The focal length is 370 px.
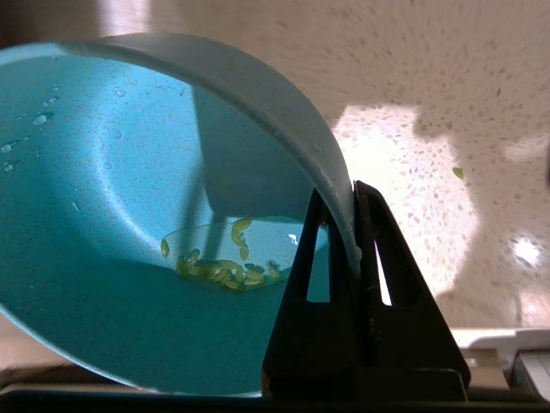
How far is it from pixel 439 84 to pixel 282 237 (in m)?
0.121

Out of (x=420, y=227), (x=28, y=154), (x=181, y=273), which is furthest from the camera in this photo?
(x=420, y=227)

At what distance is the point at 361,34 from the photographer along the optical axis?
0.190 metres

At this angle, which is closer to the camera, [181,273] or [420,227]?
[181,273]

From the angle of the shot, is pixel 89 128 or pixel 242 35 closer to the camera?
pixel 89 128

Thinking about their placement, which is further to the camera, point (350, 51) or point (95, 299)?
point (350, 51)

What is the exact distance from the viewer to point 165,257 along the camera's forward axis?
6.56 inches

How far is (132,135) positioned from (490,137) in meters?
0.181

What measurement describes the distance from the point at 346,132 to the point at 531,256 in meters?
0.144

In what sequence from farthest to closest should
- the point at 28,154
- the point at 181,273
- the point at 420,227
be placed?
the point at 420,227 > the point at 181,273 > the point at 28,154

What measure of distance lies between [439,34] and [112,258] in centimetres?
18.7

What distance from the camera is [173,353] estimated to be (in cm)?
14.7

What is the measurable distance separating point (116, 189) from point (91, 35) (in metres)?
0.128

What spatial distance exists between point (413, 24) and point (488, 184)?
0.101 metres

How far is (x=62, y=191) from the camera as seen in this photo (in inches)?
5.51

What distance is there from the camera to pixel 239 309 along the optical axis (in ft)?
0.523

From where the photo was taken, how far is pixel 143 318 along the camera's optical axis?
153 mm

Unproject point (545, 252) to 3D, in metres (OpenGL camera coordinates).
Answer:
(0.173, -0.030, -0.217)

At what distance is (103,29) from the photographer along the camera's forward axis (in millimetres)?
221

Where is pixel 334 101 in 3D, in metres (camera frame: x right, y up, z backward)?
(0.035, 0.060, -0.207)

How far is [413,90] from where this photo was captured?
19.4cm

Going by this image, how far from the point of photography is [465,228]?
221mm

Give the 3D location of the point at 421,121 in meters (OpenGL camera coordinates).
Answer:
(0.083, 0.048, -0.200)
